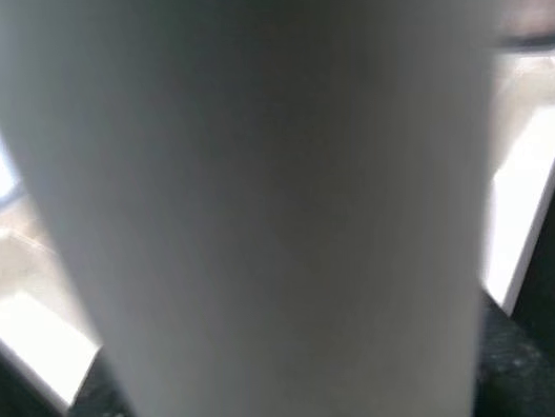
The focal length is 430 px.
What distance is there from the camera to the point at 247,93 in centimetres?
4.4

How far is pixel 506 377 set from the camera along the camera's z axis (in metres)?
0.064

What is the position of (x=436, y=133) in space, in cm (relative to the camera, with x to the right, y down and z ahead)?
(1.7, -0.8, 4.7)

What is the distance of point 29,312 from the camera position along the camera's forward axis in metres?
0.311

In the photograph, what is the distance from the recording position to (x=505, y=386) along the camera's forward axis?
6.3 centimetres

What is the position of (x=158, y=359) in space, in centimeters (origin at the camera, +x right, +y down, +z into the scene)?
(-1.7, 2.2, 6.0)

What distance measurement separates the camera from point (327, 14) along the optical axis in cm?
4.0

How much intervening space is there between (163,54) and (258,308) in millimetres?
32

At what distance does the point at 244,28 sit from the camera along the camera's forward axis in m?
0.041

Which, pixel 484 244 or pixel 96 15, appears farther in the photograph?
pixel 484 244

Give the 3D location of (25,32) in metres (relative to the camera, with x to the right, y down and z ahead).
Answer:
(-0.024, -0.017, 0.040)

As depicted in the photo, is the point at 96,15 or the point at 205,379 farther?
the point at 205,379

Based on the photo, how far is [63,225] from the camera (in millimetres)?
53

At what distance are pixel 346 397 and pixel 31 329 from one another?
30.7 cm

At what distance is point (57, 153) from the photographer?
46 millimetres

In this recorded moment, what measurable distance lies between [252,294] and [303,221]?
0.039 ft

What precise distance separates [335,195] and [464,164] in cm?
1.6

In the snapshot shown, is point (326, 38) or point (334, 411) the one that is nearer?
point (326, 38)

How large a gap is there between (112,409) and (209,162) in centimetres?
4.5

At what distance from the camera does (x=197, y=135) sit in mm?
45
